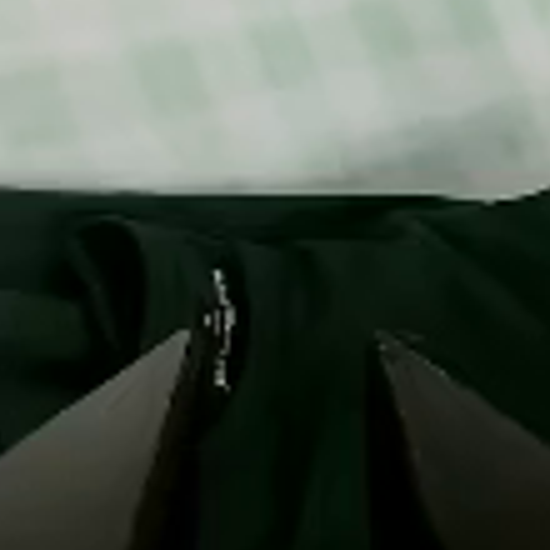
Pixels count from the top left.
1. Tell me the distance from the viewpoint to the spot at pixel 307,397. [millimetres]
~547 mm
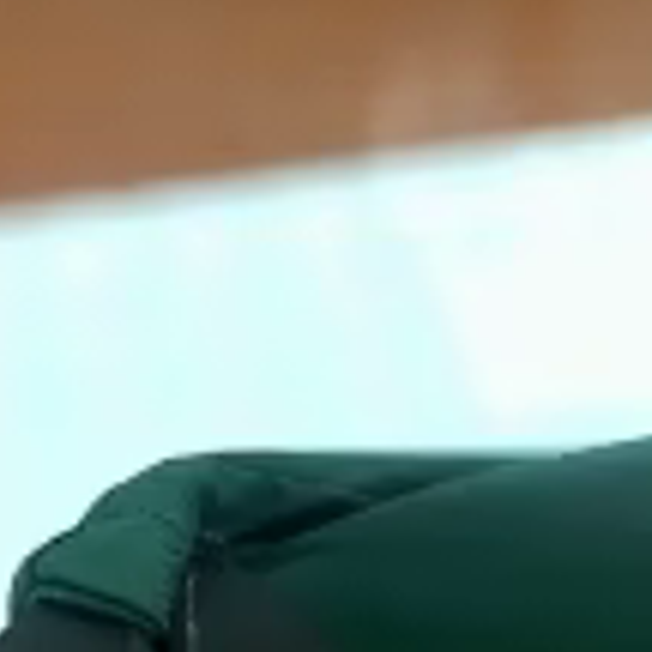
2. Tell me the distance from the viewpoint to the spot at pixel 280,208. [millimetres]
~951 mm
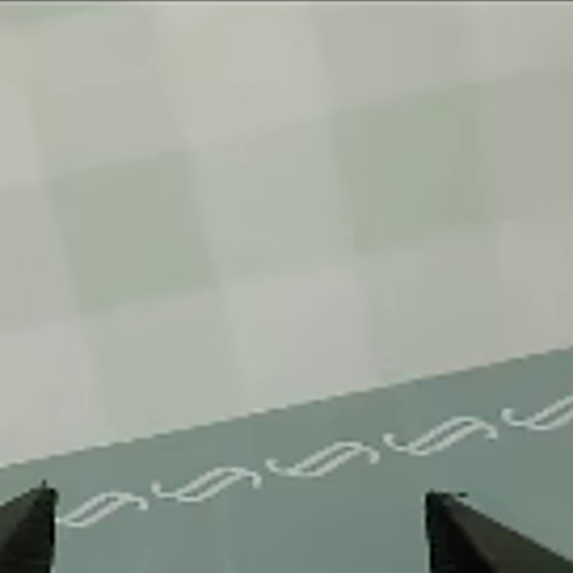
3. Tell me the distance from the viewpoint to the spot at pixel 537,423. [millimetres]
~290 mm
